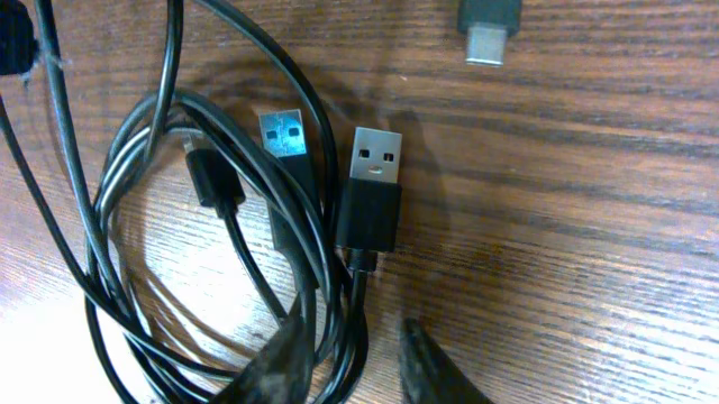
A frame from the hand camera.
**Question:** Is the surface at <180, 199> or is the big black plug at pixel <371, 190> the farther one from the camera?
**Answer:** the surface at <180, 199>

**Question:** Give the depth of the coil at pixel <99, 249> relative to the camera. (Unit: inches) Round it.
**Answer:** 6 in

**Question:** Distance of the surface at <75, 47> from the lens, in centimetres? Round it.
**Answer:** 15 cm

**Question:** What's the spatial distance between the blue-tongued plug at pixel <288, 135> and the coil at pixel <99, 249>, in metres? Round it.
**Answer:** 0.10 m

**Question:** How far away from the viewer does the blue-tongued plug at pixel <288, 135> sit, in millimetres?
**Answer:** 96 mm

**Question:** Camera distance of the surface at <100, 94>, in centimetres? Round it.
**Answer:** 15 cm

